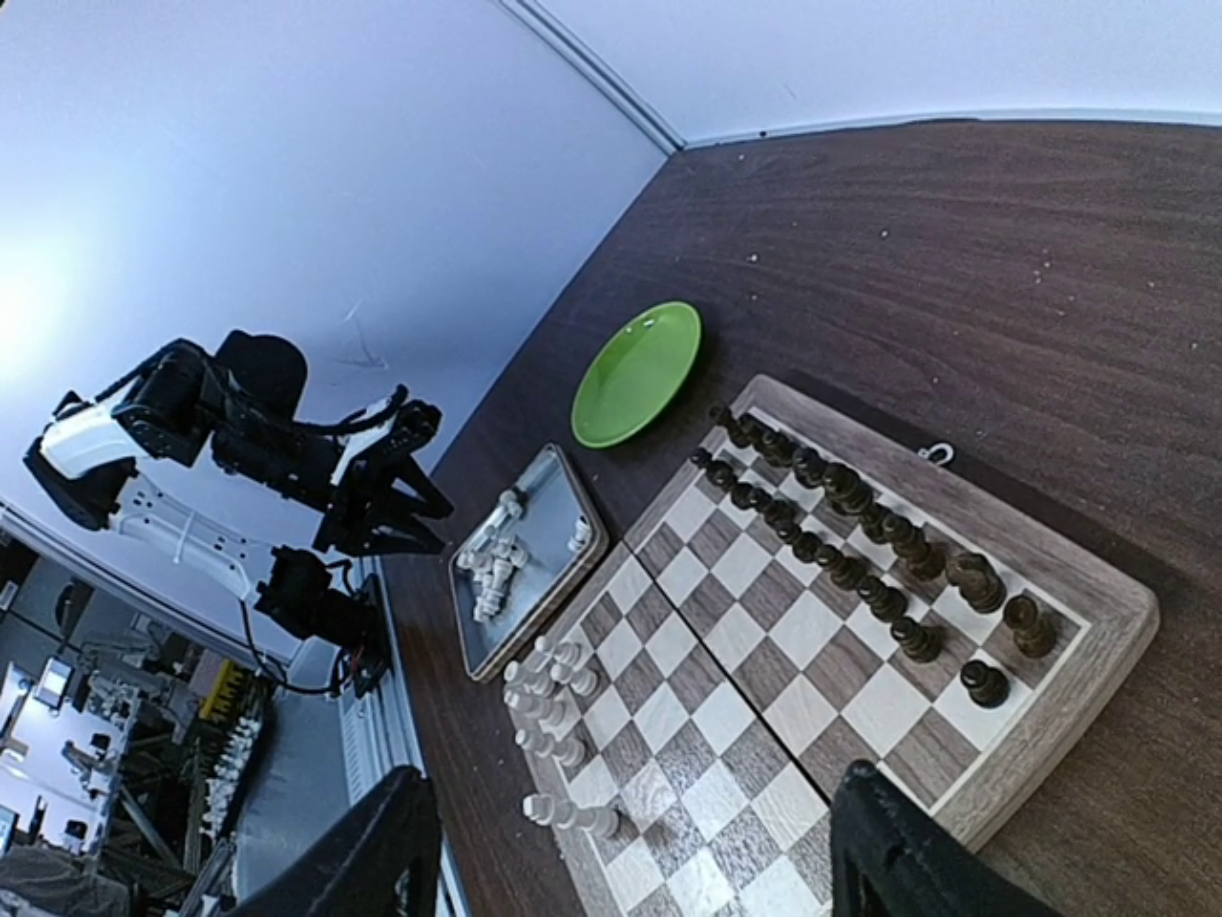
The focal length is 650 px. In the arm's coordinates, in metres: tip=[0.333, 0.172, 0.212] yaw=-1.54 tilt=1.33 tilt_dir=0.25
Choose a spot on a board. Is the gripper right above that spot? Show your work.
Board: pixel (812, 679)
Going straight down, the gripper lands at: (971, 870)
Gap right in the image ≈ -0.043 m
Gap up in the image ≈ 0.101 m
Image right, in the arm's axes = (cos(yaw), sin(yaw)) = (cos(-1.54), sin(-1.54)) = (0.031, -1.000)
Image up, in the arm's axes = (-sin(yaw), cos(yaw)) = (1.000, 0.031)
Move = gap right · image right + gap up · image up = -0.043 · (0.031, -1.000) + 0.101 · (1.000, 0.031) = (0.100, 0.046) m
Goal = tip + move = (0.333, 0.172) + (0.100, 0.046) = (0.433, 0.218) m
Distance to move = √(0.100² + 0.046²) = 0.110 m
Lined up (within 0.02 m)? 0.110 ≥ 0.02, so no
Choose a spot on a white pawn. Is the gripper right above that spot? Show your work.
White pawn: pixel (583, 682)
Going straight down, the gripper lands at: (971, 870)
Gap right in the image ≈ -0.192 m
Gap up in the image ≈ 0.156 m
Image right, in the arm's axes = (cos(yaw), sin(yaw)) = (cos(-1.54), sin(-1.54)) = (0.031, -1.000)
Image up, in the arm's axes = (-sin(yaw), cos(yaw)) = (1.000, 0.031)
Move = gap right · image right + gap up · image up = -0.192 · (0.031, -1.000) + 0.156 · (1.000, 0.031) = (0.150, 0.197) m
Goal = tip + move = (0.333, 0.172) + (0.150, 0.197) = (0.483, 0.369) m
Distance to move = √(0.150² + 0.197²) = 0.248 m
Lined up (within 0.02 m)? 0.248 ≥ 0.02, so no
